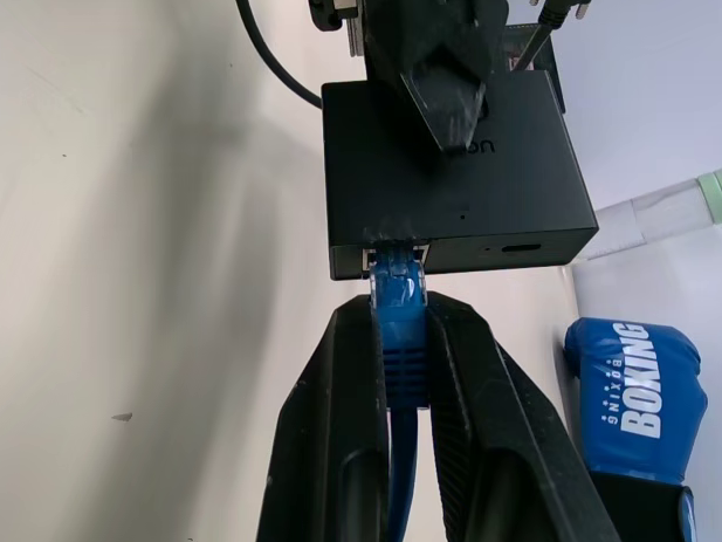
The depth gap between point <82, 149> and the farther point <251, 405> is 23 mm.
The vector from point <115, 441> to point <115, 177> has a length of 88 mm.
Point <115, 441> lies at roughly 127 mm from the camera.
